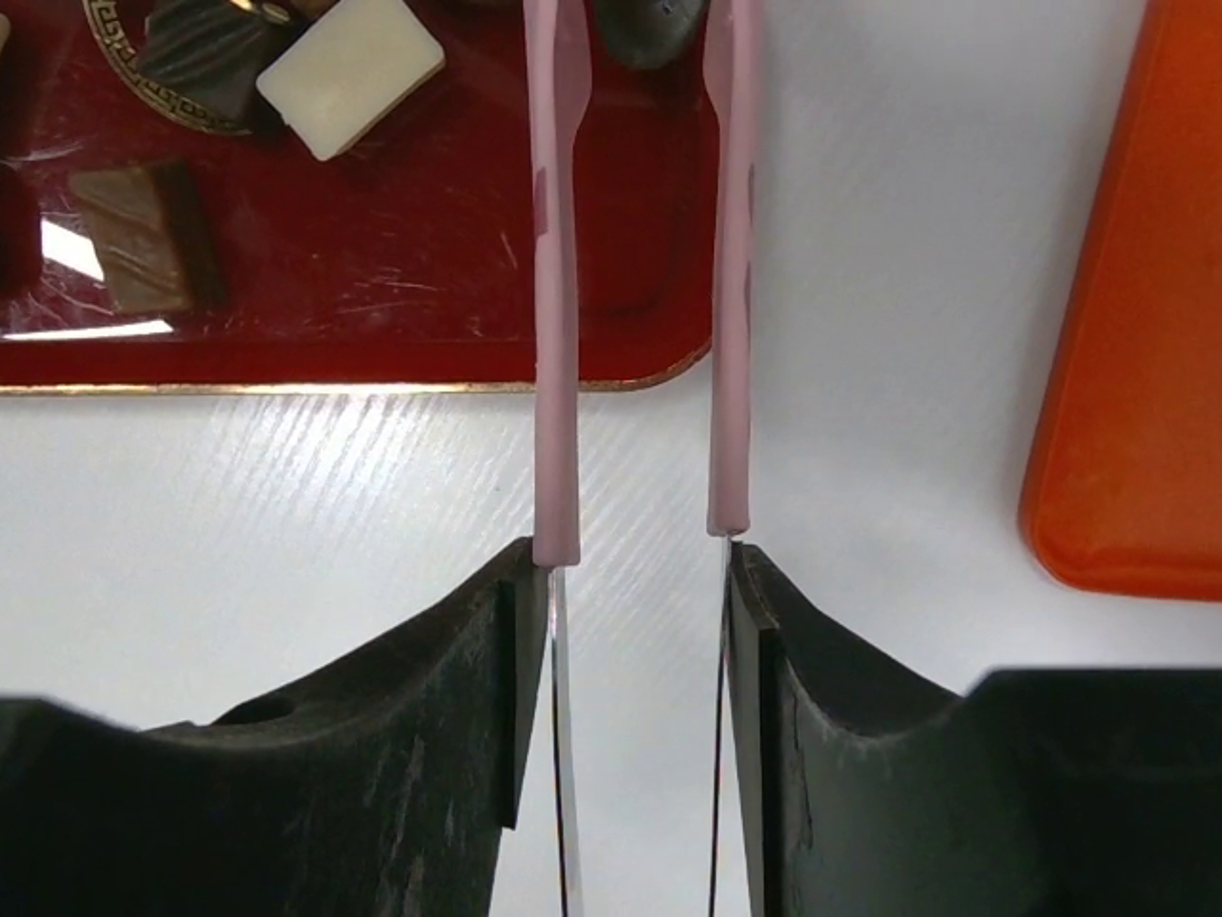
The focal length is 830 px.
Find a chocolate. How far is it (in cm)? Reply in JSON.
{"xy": [138, 201], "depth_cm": 18.5}
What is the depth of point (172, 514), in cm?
22.8
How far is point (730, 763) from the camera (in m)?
0.271
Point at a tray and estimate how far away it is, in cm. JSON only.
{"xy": [375, 247], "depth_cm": 20.4}
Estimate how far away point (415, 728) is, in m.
0.073
